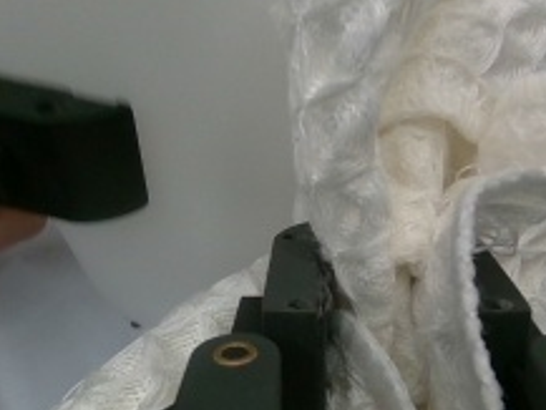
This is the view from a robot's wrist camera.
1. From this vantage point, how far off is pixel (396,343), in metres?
Roughly 0.086 metres
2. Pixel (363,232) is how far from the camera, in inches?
Roughly 3.4 inches
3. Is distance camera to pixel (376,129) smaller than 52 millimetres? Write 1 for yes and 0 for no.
0
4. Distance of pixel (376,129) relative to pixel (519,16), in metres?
Roughly 0.035 metres
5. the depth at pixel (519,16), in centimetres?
Roughly 9.3 centimetres
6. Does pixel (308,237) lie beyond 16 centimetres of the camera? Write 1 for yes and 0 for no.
0
